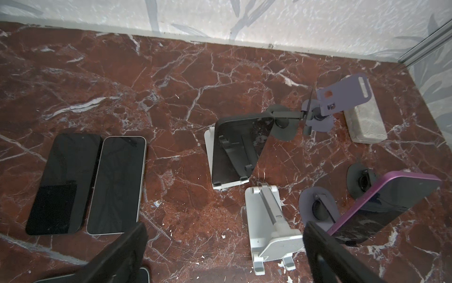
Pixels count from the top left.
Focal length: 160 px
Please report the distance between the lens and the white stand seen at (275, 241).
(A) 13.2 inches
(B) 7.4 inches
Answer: B
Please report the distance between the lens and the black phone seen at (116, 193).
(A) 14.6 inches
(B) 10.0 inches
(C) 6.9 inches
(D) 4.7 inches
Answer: B
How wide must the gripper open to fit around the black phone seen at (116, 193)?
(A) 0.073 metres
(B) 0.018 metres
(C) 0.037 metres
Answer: A
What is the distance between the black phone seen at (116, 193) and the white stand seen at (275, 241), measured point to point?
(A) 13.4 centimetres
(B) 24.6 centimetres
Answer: B
